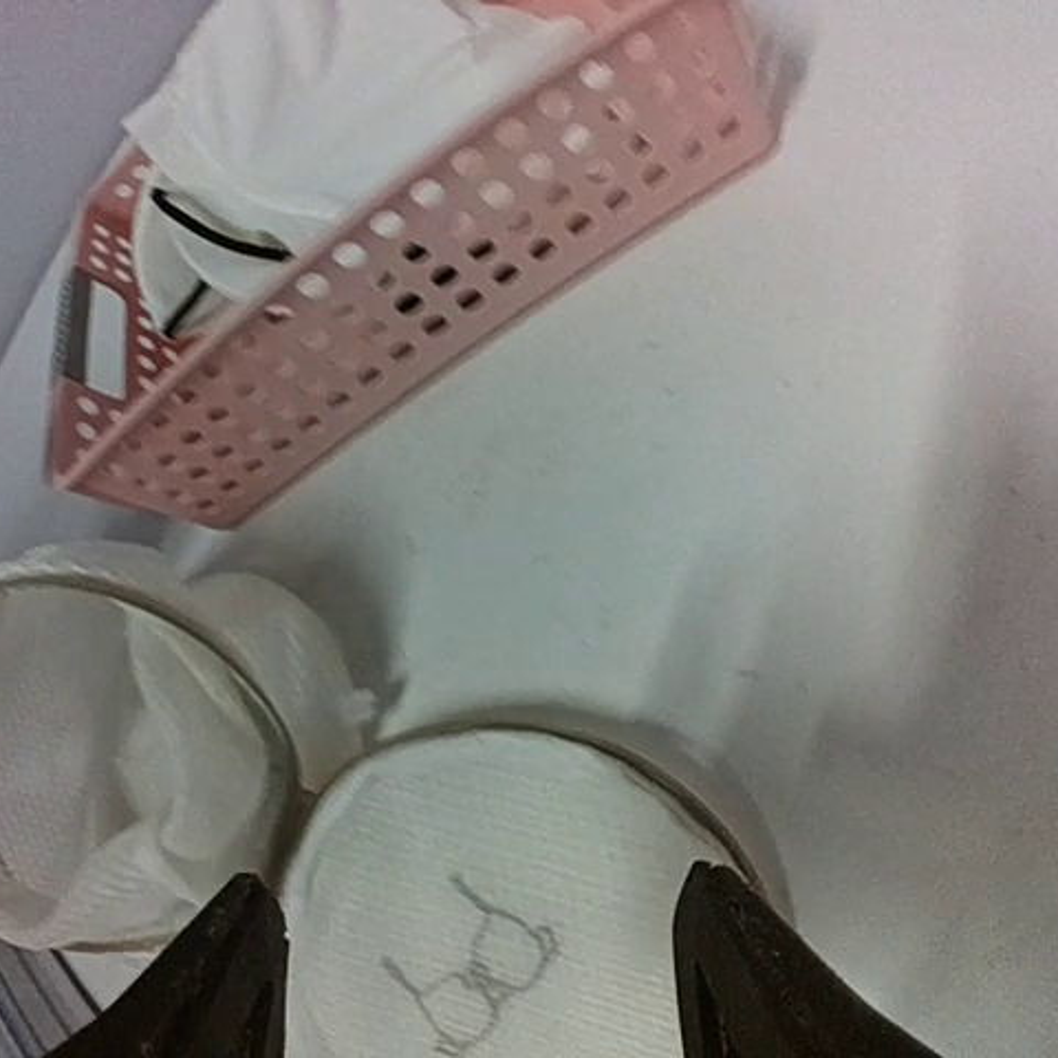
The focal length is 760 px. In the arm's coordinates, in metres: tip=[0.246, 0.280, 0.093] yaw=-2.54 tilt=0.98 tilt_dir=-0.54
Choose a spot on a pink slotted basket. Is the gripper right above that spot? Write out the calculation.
Pink slotted basket: at (653, 120)
Going straight down, the gripper lands at: (695, 863)
Gap right in the image ~ 0.029 m (as if seen from straight overhead; perspective puts the point's pixel left of the landing spot)
Gap up in the image ~ 0.202 m
Image right, in the arm's axes = (cos(yaw), sin(yaw)) = (cos(-2.54), sin(-2.54)) = (-0.824, -0.566)
Image up, in the arm's axes = (-sin(yaw), cos(yaw)) = (0.566, -0.824)
Move = gap right * image right + gap up * image up = 0.029 * (-0.824, -0.566) + 0.202 * (0.566, -0.824) = (0.090, -0.183) m
New position = tip + move = (0.246, 0.280) + (0.090, -0.183) = (0.336, 0.097) m
Length of the move = sqrt(0.090**2 + (-0.183)**2) = 0.204 m
Lined up (within 0.02 m)? 0.204 >= 0.02, so no
